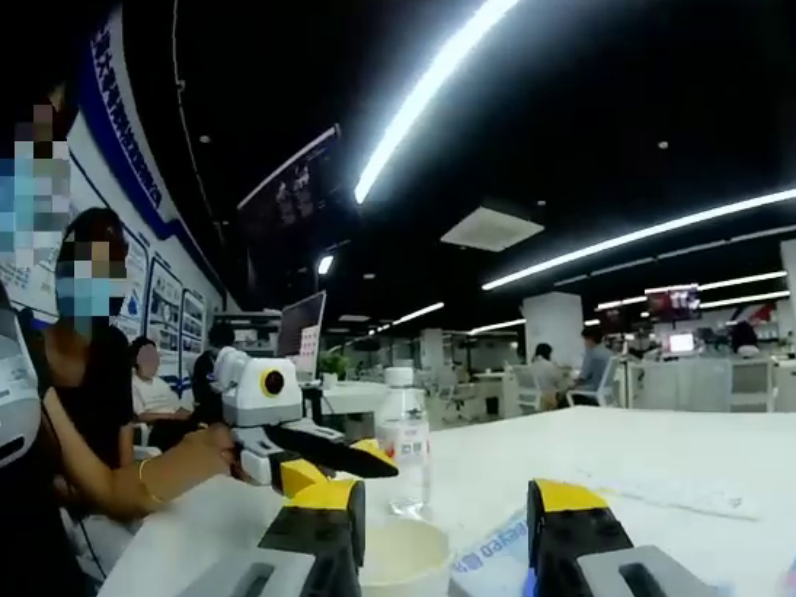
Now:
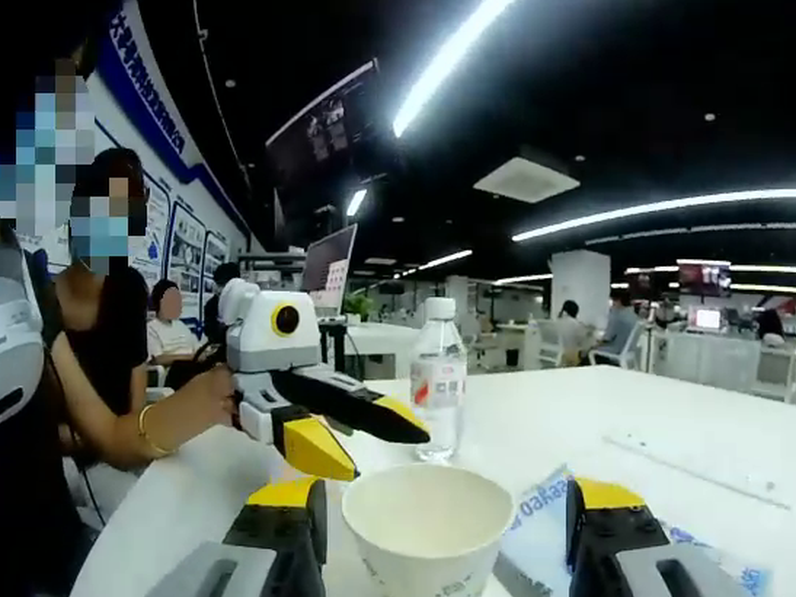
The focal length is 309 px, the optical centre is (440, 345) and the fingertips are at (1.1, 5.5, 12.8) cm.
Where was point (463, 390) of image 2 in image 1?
[427, 450]
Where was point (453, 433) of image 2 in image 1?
[421, 488]
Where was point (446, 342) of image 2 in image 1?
[408, 407]
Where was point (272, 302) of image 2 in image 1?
[261, 368]
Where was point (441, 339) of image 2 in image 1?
[403, 405]
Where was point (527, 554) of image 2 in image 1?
[484, 587]
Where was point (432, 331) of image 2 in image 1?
[395, 397]
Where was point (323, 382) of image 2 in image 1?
[308, 433]
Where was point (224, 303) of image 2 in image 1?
[220, 369]
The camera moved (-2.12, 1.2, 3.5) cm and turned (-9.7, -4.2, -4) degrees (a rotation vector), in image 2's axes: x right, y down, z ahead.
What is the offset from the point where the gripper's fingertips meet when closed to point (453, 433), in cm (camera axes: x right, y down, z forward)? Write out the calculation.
Match in image 1: (421, 488)
Lens distortion: too large to triangulate
Estimated depth ≈ 33.2 cm
Right of the camera = (x − centre x) × depth / focal length = (453 − 440) × 33.2 / 309 = 1.4 cm
Down from the camera = (y − centre y) × depth / focal length = (433 − 345) × 33.2 / 309 = 9.5 cm
From the fingertips = (right, down, depth) − fingertips = (1.4, 9.5, 33.2) − (1.1, 5.5, 12.8) = (0.3, 4.0, 20.4) cm
If I closed now, would that point be between the fingertips? no
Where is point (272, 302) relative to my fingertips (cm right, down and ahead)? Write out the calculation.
Match in image 1: (261, 368)
Lens distortion: too large to triangulate
Estimated depth ≈ 21.4 cm
Right of the camera ≈ -13.1 cm
Down from the camera ≈ -3.4 cm
From the fingertips = (right, down, depth) − fingertips = (-13.1, -3.4, 21.4) − (1.1, 5.5, 12.8) = (-14.2, -8.9, 8.6) cm
If I closed now, would that point be between the fingertips? no
